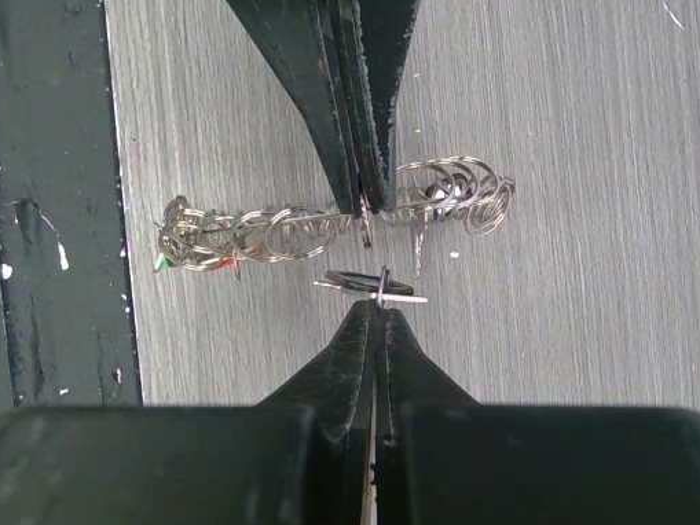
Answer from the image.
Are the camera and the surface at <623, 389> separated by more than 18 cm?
Yep
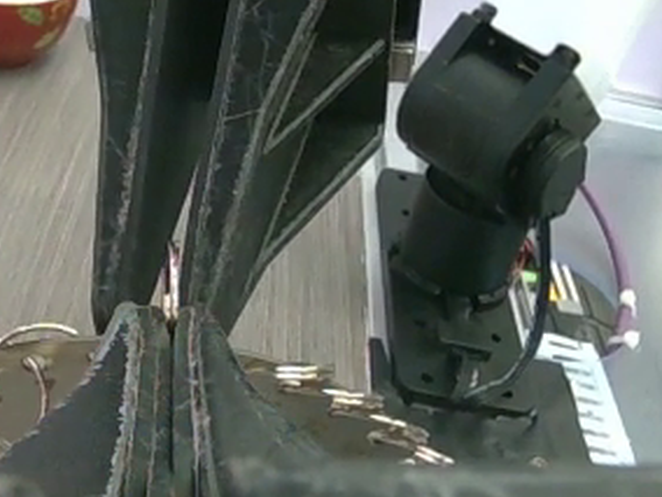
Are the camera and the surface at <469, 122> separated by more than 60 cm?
Nope
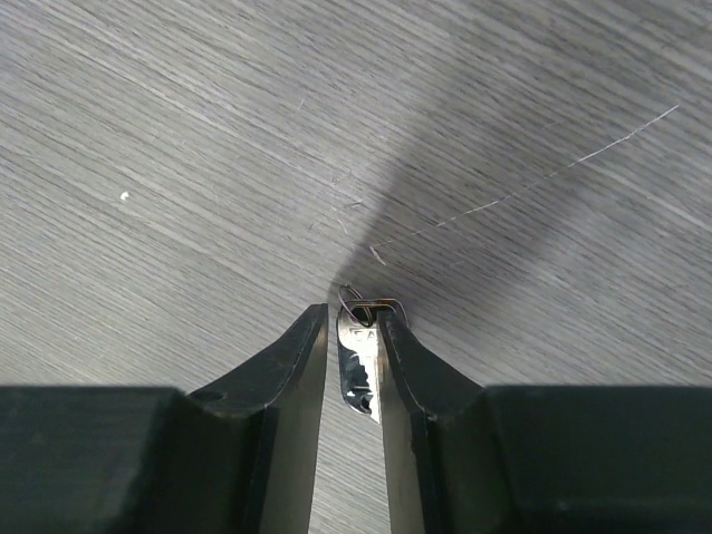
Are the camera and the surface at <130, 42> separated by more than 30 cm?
Nope
